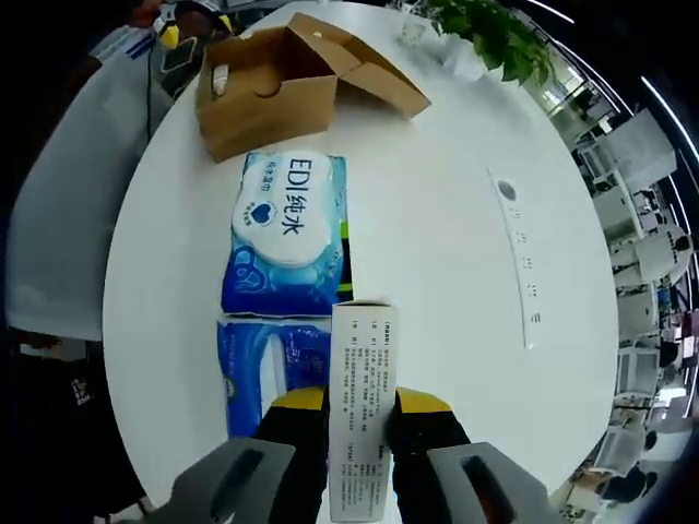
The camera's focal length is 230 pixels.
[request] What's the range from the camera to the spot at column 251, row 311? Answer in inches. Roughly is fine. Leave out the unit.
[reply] 6
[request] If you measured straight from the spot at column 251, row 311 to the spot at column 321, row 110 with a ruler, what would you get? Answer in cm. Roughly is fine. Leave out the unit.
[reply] 24
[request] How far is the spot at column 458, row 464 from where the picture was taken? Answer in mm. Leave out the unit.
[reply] 46
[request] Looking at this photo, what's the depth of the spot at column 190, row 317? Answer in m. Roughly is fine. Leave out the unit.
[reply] 0.18
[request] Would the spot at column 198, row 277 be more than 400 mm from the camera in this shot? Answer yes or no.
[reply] no
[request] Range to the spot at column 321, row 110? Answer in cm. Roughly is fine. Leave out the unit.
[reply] 22
